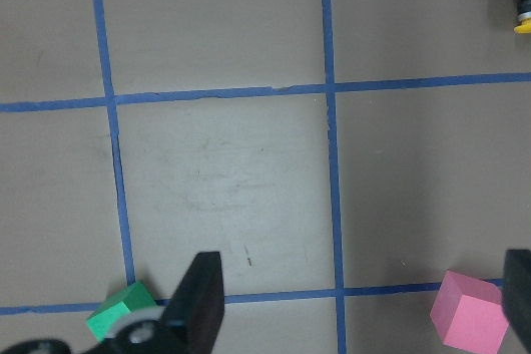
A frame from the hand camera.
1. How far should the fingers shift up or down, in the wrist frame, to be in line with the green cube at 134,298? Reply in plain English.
It's 198 mm down.
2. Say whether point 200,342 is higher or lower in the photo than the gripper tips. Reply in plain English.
In the photo, point 200,342 appears lower than the gripper tips.
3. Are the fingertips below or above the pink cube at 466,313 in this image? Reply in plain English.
In the image, the fingertips are above the pink cube at 466,313.
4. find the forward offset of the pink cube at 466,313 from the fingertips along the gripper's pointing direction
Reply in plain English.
Still 296 mm.
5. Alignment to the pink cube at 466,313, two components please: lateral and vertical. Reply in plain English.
125 mm to the right and 200 mm down to line up with the pink cube at 466,313.
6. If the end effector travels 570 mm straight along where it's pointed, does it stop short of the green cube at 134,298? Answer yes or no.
no
